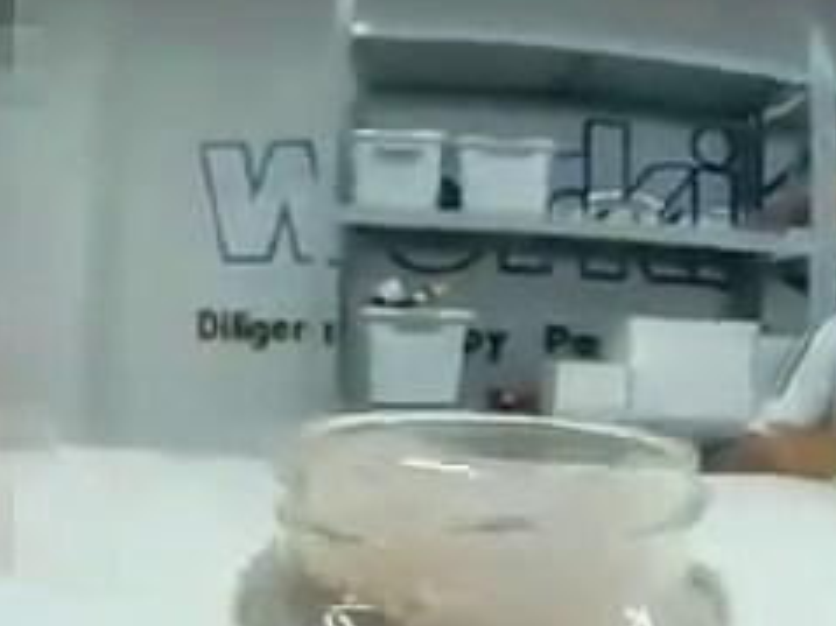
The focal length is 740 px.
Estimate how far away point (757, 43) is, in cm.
273.4
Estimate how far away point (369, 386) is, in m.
2.12
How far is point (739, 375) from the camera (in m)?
2.19
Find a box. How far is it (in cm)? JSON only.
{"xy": [393, 159], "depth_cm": 207.9}
